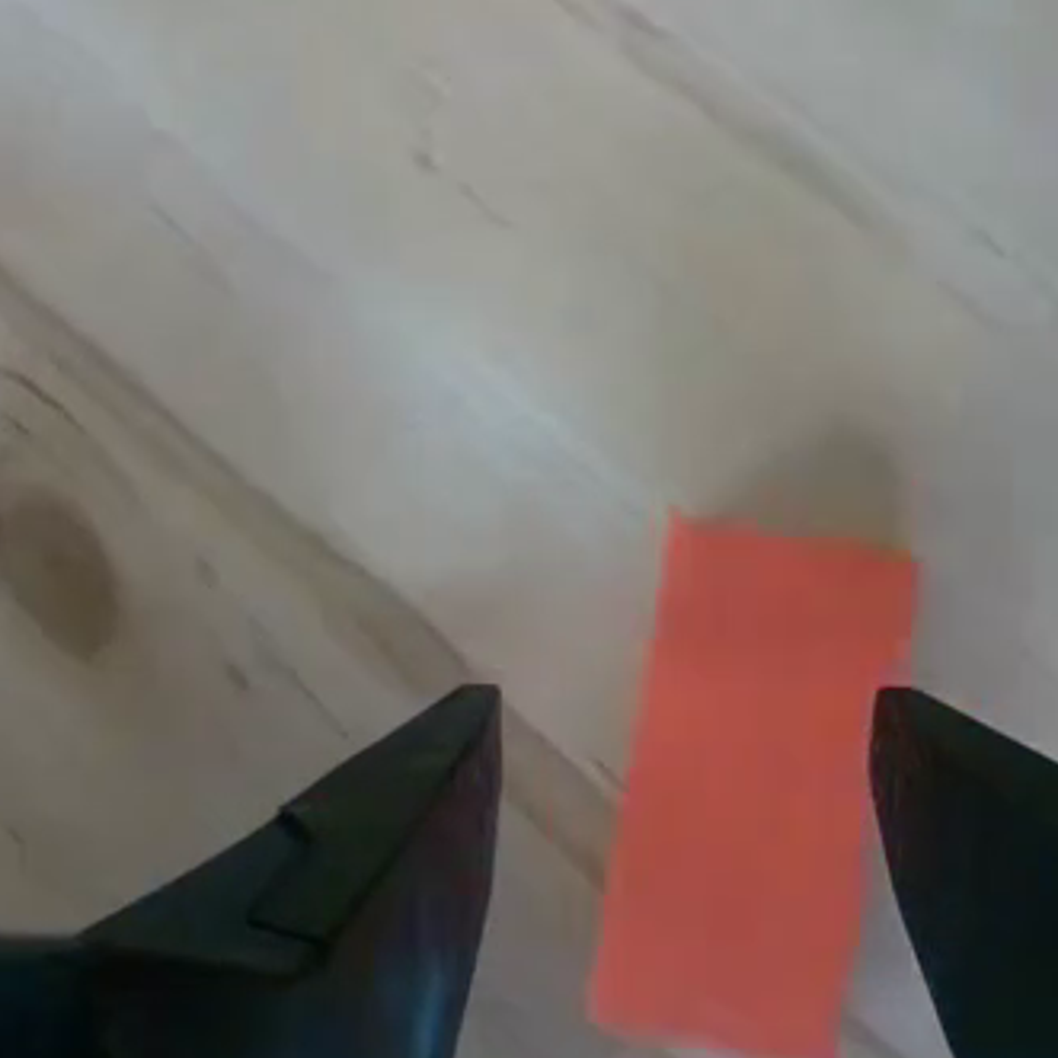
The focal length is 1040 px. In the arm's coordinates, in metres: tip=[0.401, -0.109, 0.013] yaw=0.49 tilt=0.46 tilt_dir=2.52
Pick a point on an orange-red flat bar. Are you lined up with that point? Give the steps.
Orange-red flat bar: pixel (752, 784)
Spot straight below the gripper: (719, 729)
Error right in the image ≈ 0.003 m
Error up in the image ≈ -0.006 m
Image right, in the arm's axes = (cos(yaw), sin(yaw)) = (cos(0.49), sin(0.49)) = (0.882, 0.471)
Image up, in the arm's axes = (-sin(yaw), cos(yaw)) = (-0.471, 0.882)
Move = error right × image right + error up × image up = 0.003 × (0.882, 0.471) + (-0.006) × (-0.471, 0.882) = (0.005, -0.004) m
Target = tip + move = (0.401, -0.109) + (0.005, -0.004) = (0.406, -0.113) m
Length of the move = √(0.005² + (-0.004)²) = 0.006 m
Lined up (within 0.02 m)? 0.006 < 0.02, so yes
